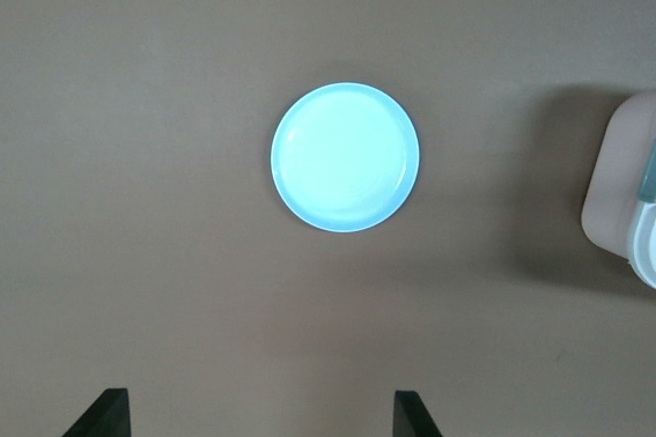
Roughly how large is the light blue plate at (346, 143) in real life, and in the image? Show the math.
Actual size ≈ 18.5 cm
Edges: (344, 83), (344, 231)
Size in the image = 231 - 83 = 148 px
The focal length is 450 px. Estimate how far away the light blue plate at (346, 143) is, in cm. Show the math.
Depth = focal length * actual size / size in the image = 450 * 18.5 / 148 = 56.2 cm
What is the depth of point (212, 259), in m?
0.622
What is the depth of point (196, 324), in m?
0.644
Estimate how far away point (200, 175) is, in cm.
59.7
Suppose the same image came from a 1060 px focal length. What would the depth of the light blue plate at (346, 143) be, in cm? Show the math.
Depth = focal length * actual size / size in the image = 1060 * 18.5 / 148 = 132.5 cm
